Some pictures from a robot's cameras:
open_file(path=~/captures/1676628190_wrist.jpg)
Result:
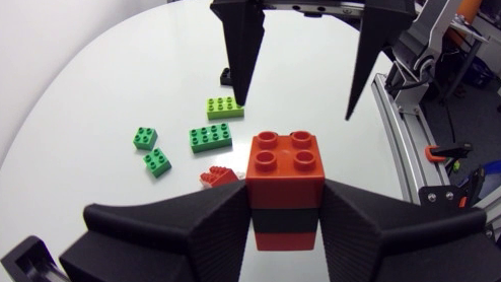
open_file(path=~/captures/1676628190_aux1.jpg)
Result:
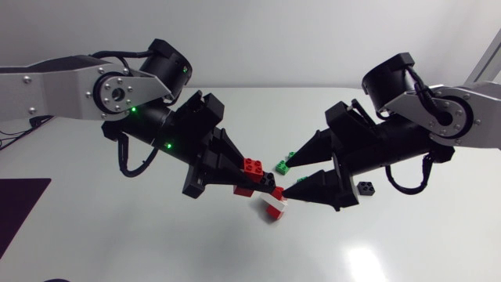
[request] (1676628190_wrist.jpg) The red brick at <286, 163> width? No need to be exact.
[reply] 3 cm
